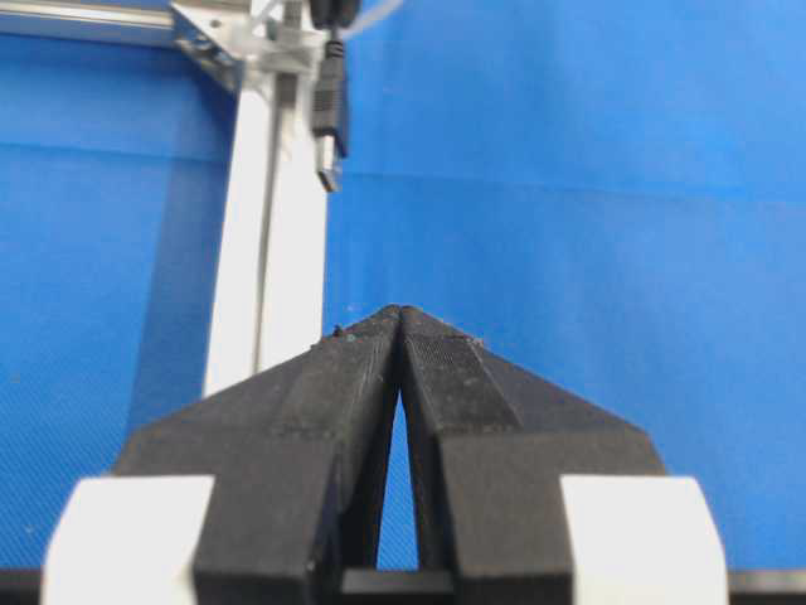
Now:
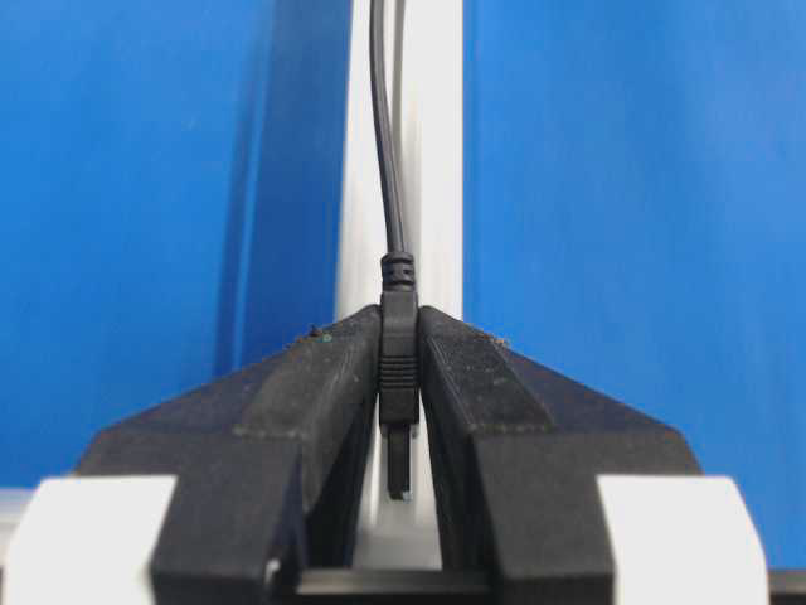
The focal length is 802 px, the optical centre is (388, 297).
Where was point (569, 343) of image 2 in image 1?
out of view
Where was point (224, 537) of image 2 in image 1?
on the gripper
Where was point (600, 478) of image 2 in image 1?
on the gripper
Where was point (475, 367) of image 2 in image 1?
on the gripper
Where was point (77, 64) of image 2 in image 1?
out of view
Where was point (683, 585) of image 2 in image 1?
on the gripper
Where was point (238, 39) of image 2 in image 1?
[102, 420]
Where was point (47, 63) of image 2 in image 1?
out of view
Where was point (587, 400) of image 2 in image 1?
on the gripper
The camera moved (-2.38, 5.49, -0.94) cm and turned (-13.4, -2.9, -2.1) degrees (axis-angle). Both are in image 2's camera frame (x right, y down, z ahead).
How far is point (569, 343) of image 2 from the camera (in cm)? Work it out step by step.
In image 1: out of view, so can't triangulate
Depth ≈ 21.7 cm
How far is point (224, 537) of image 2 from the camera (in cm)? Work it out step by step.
In image 1: it moves with the camera, so can't triangulate
Depth ≈ 6.2 cm
